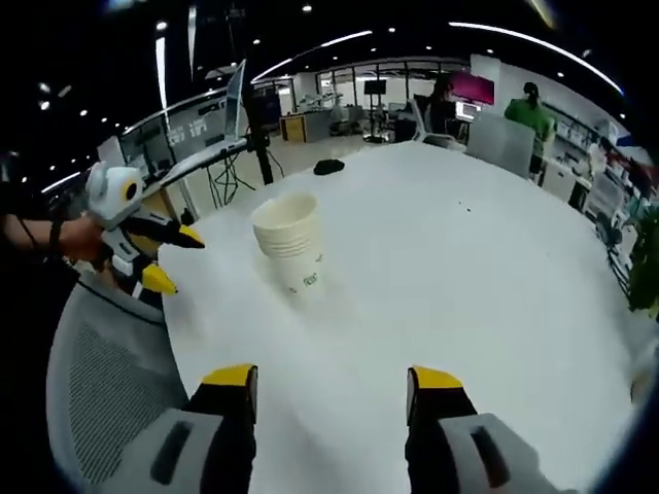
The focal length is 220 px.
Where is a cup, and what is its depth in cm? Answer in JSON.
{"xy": [282, 239], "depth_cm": 21.7}
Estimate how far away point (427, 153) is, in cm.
75.6
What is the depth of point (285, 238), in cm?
21.7
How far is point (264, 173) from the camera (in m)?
0.699
